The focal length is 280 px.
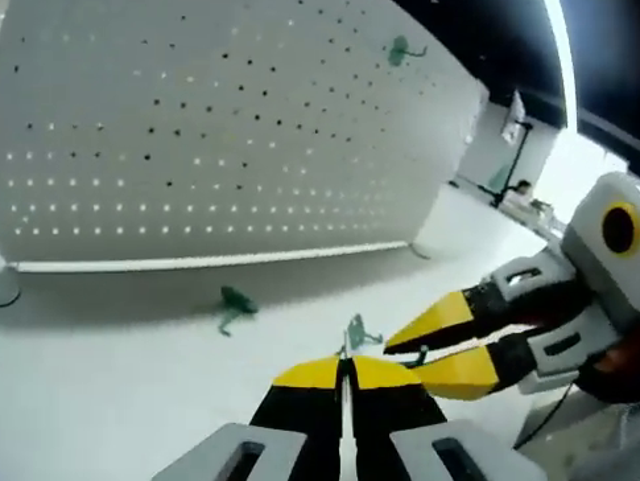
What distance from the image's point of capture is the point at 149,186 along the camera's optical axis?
0.23m

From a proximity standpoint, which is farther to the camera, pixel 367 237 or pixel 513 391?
pixel 367 237

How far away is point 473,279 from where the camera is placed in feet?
1.75

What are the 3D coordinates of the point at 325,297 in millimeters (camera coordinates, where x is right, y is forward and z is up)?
(6, 343, -71)

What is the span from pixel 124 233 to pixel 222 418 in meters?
0.20

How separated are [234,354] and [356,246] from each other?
0.30m

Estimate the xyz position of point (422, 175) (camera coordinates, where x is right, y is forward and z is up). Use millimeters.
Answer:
(184, 471, 117)

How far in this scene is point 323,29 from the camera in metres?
0.23

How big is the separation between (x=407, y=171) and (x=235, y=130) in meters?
0.29

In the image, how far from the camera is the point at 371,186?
1.351 feet

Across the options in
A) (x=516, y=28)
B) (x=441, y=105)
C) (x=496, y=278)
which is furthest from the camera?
(x=516, y=28)

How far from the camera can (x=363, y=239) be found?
477mm

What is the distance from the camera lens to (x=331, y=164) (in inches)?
13.59

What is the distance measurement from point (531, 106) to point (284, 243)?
564.2cm

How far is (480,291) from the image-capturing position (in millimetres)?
132

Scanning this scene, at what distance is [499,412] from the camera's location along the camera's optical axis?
8.99 inches

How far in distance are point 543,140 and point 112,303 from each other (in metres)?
5.84

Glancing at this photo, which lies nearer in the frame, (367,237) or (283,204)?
(283,204)

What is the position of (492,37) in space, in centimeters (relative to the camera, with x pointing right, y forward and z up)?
(221.0, 241.1, 262.1)

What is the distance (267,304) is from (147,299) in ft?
0.43

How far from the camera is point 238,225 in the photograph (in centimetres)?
31.9

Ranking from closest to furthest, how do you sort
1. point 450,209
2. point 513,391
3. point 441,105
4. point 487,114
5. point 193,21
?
point 193,21 < point 513,391 < point 441,105 < point 450,209 < point 487,114

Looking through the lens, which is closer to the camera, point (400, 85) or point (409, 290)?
point (400, 85)
